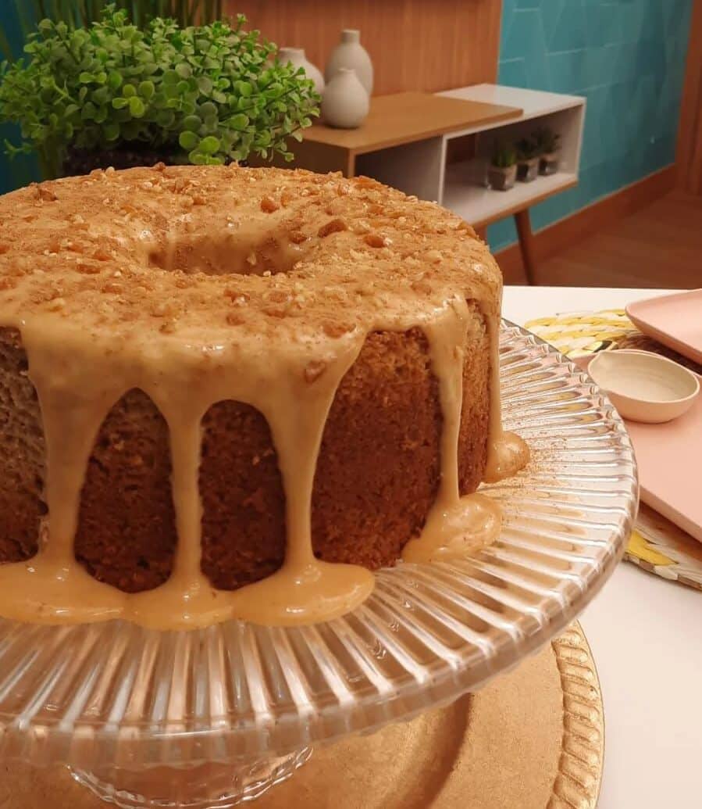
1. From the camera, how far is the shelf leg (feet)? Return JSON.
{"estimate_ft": 15}
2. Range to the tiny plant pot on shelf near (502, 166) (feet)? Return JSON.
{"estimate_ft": 14}
